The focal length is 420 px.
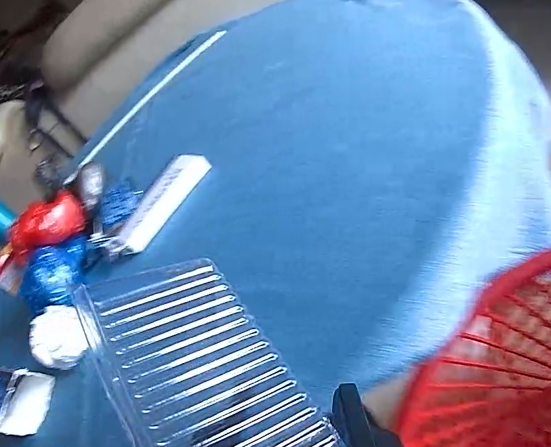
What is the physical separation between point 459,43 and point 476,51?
1.7 centimetres

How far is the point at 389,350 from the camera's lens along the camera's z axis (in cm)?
17.7

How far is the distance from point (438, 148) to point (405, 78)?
78 mm

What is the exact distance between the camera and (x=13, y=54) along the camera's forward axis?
281.7 centimetres

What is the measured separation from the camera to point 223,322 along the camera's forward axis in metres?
0.12

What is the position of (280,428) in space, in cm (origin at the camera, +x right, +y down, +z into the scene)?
(0.1, 5.1, 9.5)

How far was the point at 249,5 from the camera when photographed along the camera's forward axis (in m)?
0.79

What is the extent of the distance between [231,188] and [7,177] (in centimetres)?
101.0

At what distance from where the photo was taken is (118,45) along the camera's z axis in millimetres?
829

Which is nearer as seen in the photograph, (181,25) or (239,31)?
(239,31)

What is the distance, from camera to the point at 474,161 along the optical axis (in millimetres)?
201

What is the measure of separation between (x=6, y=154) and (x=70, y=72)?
33.2 cm

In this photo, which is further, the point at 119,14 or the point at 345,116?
the point at 119,14

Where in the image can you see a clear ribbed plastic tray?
[210,382]

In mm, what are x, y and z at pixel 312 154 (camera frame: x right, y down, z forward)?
(23, -45, 265)

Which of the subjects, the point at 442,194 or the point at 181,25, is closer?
the point at 442,194

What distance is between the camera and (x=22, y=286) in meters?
0.35

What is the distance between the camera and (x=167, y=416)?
0.299ft
